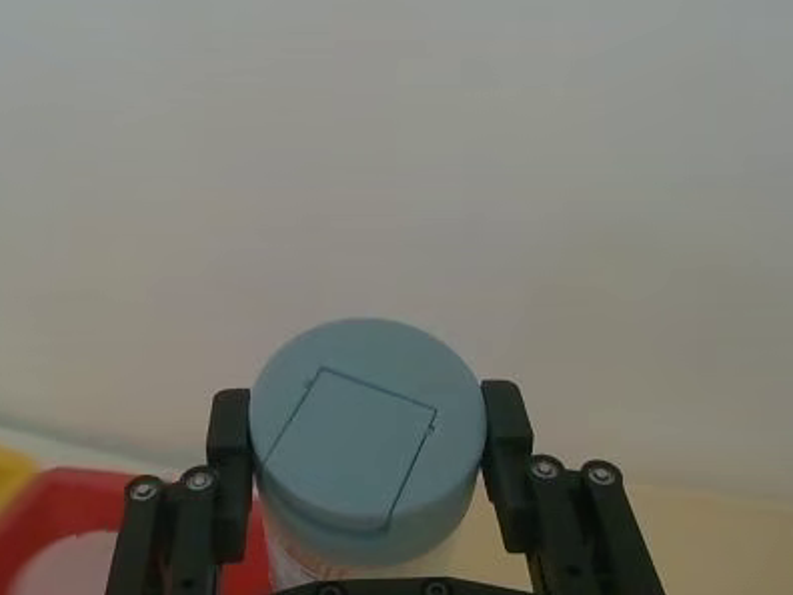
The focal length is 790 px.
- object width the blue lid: 45mm
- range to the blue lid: 152mm
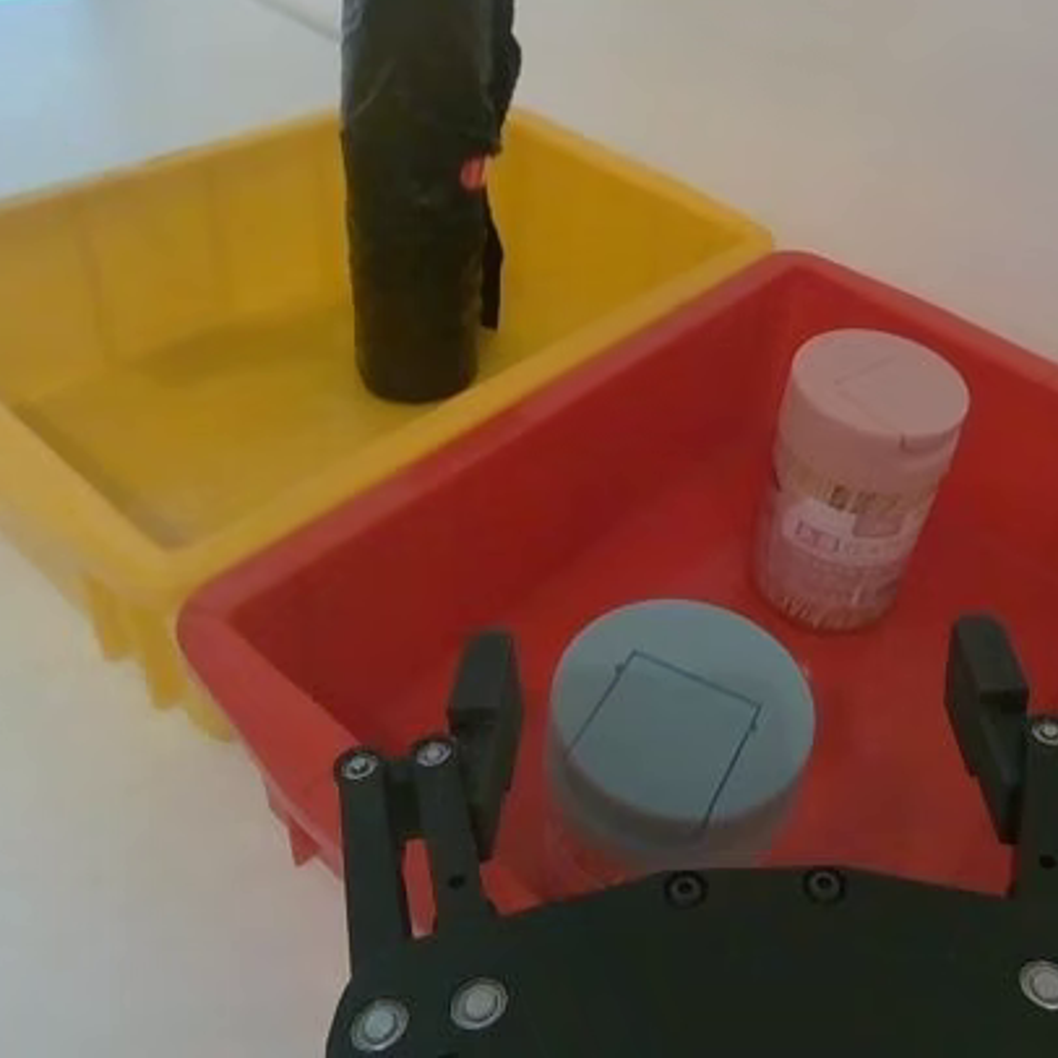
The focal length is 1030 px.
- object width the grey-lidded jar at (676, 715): 48mm
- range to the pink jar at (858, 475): 273mm
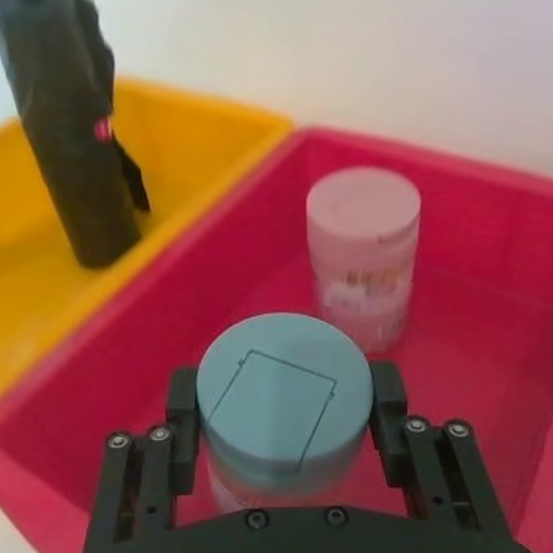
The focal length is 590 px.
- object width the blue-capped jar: 47mm
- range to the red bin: 288mm
